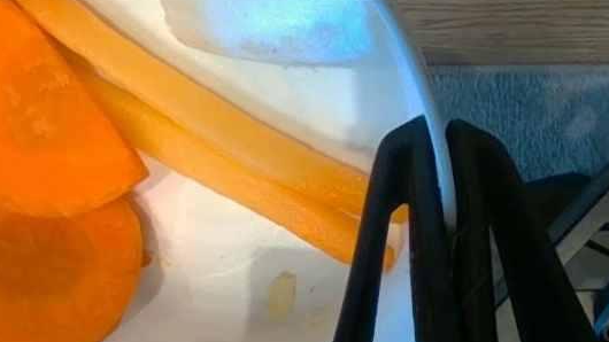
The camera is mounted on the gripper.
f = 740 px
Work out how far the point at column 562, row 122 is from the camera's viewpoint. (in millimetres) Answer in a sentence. The depth of the point at column 562, row 122 is 769 millimeters.
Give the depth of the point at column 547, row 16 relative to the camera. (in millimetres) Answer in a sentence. The depth of the point at column 547, row 16 is 740 millimeters.
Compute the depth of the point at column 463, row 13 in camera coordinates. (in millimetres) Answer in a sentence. The distance between the lens and the point at column 463, row 13 is 758 millimeters.
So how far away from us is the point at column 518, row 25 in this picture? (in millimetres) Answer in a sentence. Seen from the camera, the point at column 518, row 25 lies at a depth of 749 millimeters.
